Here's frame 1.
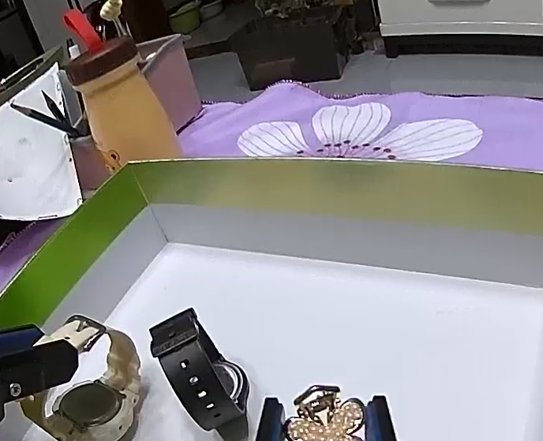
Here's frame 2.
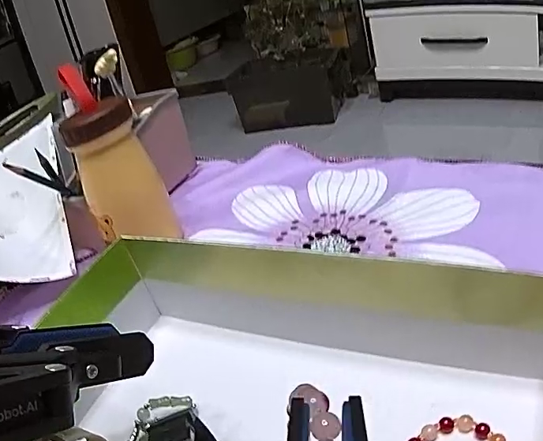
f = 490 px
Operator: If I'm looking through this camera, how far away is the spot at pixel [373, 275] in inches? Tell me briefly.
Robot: The depth is 9.1 inches.
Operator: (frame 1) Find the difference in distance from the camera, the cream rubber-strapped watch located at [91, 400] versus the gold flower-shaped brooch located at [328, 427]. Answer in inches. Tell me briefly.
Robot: by 4.1 inches
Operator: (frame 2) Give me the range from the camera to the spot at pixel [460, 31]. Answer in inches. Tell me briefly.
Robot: Maybe 59.8 inches.
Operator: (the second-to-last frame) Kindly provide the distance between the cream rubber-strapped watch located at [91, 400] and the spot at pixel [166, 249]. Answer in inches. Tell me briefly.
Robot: I get 5.8 inches.
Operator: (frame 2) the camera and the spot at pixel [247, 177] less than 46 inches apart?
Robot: Yes.
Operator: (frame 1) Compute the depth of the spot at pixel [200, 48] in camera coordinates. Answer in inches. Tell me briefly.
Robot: About 106.3 inches.
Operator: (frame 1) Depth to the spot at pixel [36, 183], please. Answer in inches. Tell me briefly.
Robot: Around 16.8 inches.
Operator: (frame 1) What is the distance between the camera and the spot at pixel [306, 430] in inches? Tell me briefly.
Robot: Roughly 4.6 inches.
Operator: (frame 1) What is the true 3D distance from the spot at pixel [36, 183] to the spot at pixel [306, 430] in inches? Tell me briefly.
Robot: Roughly 15.7 inches.
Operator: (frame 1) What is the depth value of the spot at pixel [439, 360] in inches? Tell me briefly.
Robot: 8.4 inches.
